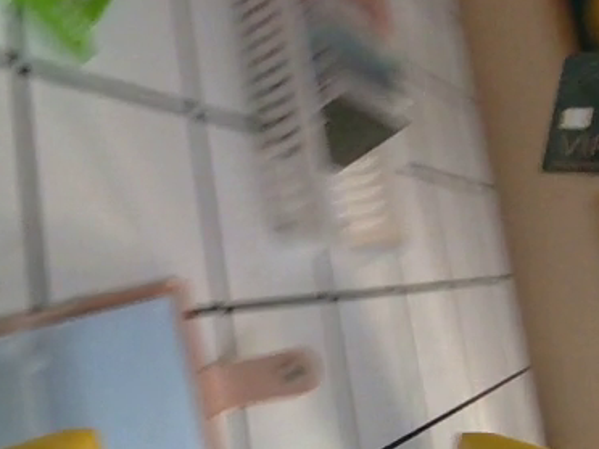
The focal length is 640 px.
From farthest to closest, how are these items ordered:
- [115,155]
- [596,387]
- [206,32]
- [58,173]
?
1. [596,387]
2. [206,32]
3. [115,155]
4. [58,173]

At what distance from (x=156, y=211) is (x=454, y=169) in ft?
1.39

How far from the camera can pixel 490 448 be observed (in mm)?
84

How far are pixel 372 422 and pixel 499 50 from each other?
1.797 ft

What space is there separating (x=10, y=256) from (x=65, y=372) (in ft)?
0.15

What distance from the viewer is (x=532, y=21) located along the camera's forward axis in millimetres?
770

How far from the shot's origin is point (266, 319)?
332 mm

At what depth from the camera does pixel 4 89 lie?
229 millimetres

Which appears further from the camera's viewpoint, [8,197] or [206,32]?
[206,32]

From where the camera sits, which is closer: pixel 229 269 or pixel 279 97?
pixel 229 269

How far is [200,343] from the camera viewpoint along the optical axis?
0.29m

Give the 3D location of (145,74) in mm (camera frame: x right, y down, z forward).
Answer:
(-72, -70, 294)

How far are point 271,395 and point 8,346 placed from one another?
0.12m

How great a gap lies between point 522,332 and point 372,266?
1.140 feet

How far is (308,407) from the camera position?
346 millimetres

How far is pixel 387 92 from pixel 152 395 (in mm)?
227

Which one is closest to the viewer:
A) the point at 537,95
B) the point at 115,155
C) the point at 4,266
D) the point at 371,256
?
the point at 4,266

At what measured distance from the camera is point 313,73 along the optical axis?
0.34 meters

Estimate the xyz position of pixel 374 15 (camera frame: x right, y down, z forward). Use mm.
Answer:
(46, -129, 395)

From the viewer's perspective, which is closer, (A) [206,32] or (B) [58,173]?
(B) [58,173]

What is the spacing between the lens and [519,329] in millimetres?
713

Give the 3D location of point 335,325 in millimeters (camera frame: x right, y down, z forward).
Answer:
(22, 62, 388)

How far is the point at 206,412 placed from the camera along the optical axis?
0.28 metres
